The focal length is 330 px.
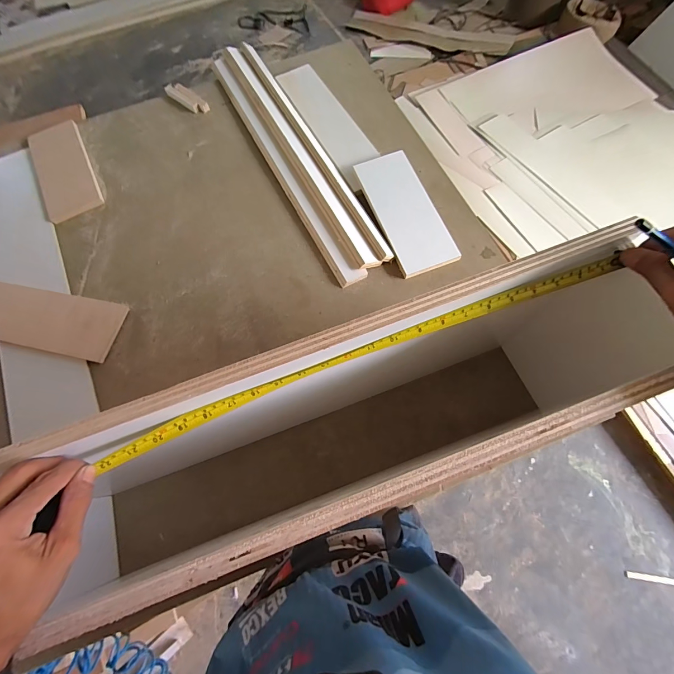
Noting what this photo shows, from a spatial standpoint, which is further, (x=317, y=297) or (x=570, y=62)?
(x=570, y=62)

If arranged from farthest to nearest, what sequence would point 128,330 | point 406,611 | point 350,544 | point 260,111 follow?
point 260,111
point 128,330
point 350,544
point 406,611

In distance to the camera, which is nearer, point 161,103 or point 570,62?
point 161,103

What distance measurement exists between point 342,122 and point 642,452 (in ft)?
4.92

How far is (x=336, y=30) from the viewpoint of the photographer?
2138 millimetres

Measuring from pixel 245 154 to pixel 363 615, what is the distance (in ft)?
3.03

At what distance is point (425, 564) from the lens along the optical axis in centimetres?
37.9

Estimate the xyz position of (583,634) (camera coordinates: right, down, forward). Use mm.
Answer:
(789, 951, 1055)

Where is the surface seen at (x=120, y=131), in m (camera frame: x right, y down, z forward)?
(-0.571, -0.543, 0.868)

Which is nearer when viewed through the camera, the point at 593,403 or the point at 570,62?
the point at 593,403

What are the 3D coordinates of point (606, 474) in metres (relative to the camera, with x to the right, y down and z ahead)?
(1.008, 0.515, 1.231)

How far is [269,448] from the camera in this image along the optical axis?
1.982ft

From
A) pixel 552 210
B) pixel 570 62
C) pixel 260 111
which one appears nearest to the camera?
pixel 260 111

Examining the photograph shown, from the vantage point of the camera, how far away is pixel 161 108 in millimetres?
883

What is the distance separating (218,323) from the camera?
0.68 metres

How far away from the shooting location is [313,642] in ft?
1.01

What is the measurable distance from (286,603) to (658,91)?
2.78 metres

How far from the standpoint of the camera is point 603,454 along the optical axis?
49.30 inches

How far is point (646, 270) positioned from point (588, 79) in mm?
2220

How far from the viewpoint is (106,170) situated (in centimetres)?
82.9

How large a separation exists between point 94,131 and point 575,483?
6.253ft

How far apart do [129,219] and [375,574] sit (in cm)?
86.4

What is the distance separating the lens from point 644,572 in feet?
3.58
